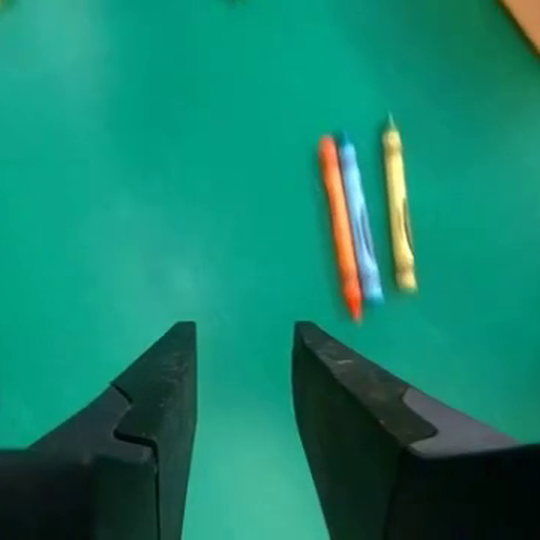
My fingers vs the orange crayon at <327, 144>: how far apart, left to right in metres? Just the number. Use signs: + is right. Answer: 0.05
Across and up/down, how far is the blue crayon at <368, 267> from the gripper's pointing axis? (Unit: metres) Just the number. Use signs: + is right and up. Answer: [0.07, -0.03]
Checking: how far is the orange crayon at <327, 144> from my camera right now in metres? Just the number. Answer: 0.25
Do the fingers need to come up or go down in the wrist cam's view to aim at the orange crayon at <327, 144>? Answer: up
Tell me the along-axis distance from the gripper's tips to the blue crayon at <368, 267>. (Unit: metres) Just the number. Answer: 0.13
